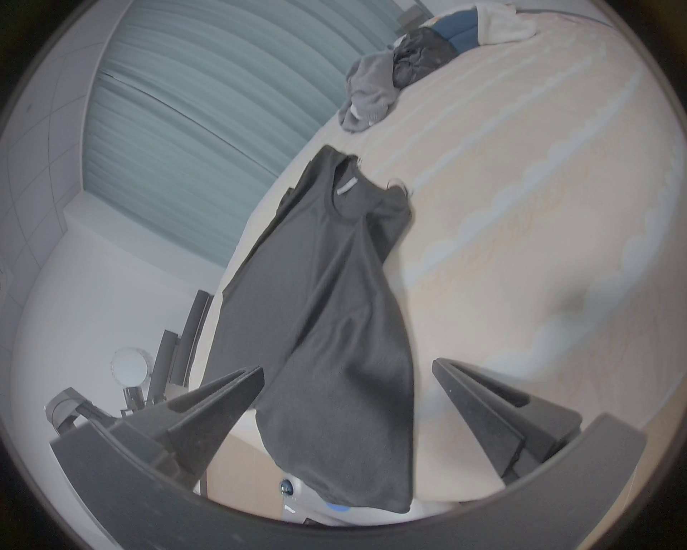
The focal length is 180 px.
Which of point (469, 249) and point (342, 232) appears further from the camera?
point (342, 232)

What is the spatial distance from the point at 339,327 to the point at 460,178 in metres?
0.147

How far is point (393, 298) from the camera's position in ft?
0.389

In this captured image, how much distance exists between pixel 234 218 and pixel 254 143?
0.870m

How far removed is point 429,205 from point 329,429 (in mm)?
176

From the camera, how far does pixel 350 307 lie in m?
0.139

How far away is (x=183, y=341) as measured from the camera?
1.589m

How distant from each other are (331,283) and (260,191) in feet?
6.107

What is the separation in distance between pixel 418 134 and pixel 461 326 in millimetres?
224

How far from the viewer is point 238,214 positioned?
1.816m

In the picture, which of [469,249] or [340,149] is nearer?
[469,249]

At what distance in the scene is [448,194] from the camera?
0.397 ft

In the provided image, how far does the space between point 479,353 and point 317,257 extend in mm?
172

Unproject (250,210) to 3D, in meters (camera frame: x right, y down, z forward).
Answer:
(-0.977, -0.682, 1.788)

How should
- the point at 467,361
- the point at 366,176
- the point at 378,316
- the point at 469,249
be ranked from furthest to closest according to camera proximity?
the point at 366,176 → the point at 378,316 → the point at 469,249 → the point at 467,361

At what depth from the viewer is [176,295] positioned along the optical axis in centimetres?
179.9

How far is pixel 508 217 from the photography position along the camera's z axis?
0.267 feet

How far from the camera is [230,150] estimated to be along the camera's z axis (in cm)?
129.5

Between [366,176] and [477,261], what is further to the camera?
[366,176]

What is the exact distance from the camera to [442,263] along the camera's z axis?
105mm

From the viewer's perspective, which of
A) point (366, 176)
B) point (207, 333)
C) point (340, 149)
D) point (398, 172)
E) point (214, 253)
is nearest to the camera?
point (398, 172)

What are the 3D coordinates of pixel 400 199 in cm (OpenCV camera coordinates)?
(5.0, -6.5, 15.0)

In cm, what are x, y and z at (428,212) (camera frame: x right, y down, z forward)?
(6.4, -4.7, 12.9)
